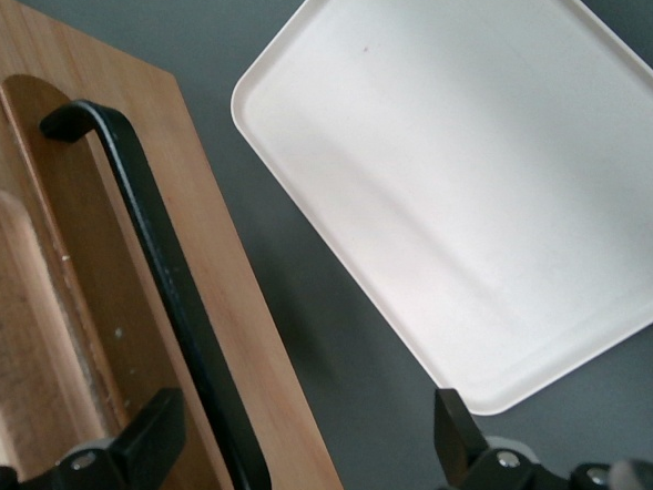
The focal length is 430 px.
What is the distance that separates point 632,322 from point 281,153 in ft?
1.084

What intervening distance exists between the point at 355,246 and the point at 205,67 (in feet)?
0.797

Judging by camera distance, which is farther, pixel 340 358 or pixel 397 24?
pixel 340 358

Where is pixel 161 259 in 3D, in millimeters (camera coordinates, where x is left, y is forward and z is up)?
(56, 144, -5)

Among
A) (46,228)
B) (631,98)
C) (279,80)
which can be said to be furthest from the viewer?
(279,80)

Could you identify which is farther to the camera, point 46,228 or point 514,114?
point 514,114

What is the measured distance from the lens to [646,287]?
0.316 m

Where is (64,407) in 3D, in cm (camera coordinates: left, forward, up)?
(8.4, 13.7, -5.2)

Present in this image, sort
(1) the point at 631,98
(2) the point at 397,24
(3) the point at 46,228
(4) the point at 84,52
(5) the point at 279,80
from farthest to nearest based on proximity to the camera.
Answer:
(5) the point at 279,80
(2) the point at 397,24
(1) the point at 631,98
(4) the point at 84,52
(3) the point at 46,228

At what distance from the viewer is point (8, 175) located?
0.471 ft

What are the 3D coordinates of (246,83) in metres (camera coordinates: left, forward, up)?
(0.078, 0.421, 0.159)

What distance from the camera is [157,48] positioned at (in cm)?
46.1

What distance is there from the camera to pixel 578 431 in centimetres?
34.1

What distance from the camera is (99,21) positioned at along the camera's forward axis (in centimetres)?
48.8

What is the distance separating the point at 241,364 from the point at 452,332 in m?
0.228

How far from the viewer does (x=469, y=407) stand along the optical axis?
14.48 inches

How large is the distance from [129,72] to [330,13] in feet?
0.771

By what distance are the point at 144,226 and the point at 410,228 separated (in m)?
0.270

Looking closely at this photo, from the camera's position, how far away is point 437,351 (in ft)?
1.237

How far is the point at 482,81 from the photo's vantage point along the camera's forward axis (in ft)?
1.138

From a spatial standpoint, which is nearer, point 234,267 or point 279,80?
point 234,267

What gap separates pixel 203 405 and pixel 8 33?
15.9 cm

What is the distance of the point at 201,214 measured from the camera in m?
0.222
